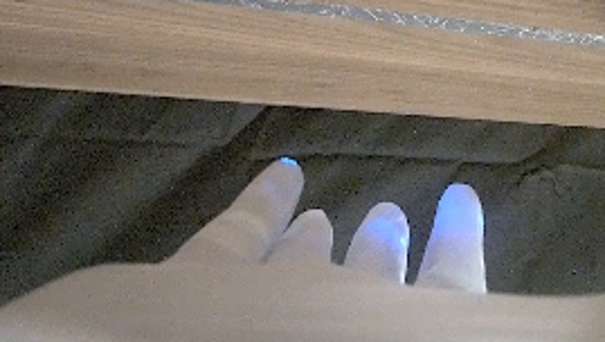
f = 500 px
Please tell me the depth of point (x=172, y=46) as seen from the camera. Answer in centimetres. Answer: 45.7 cm.
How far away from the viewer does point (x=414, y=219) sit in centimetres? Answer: 62.7 cm.
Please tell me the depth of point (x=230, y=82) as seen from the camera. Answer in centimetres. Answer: 54.4 cm.
